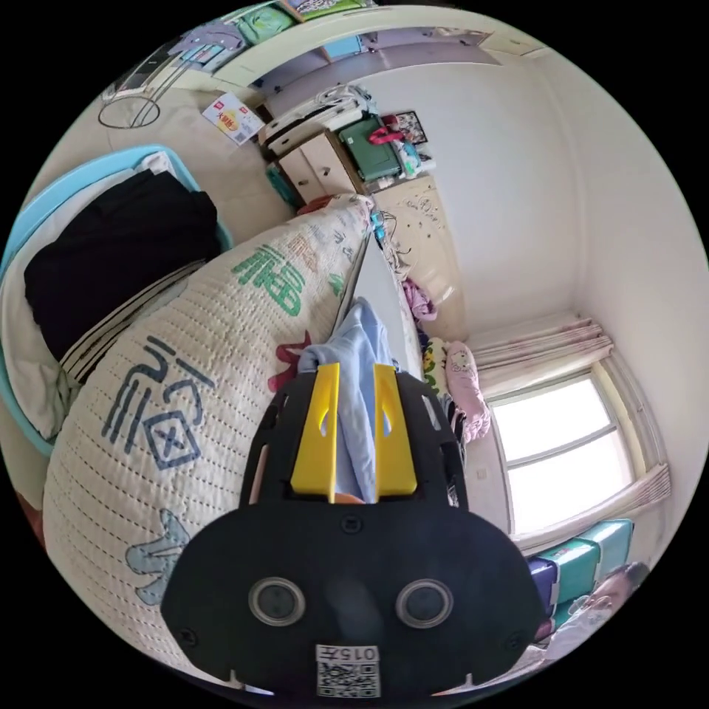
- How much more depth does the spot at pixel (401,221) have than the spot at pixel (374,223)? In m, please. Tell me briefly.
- The spot at pixel (401,221) sits 0.42 m further back.
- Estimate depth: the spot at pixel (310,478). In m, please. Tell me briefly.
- Close to 0.06 m.
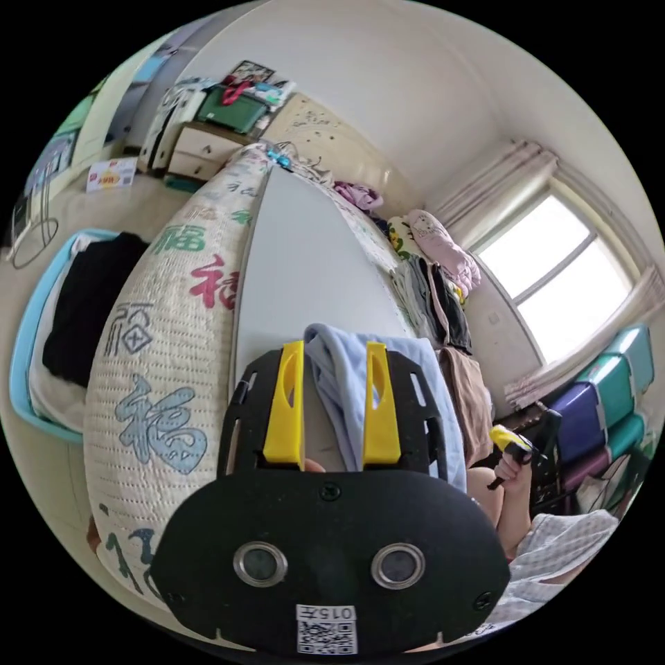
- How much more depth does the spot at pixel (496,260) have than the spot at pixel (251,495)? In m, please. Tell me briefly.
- The spot at pixel (496,260) sits 1.62 m further back.
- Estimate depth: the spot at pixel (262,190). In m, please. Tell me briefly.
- Close to 0.56 m.
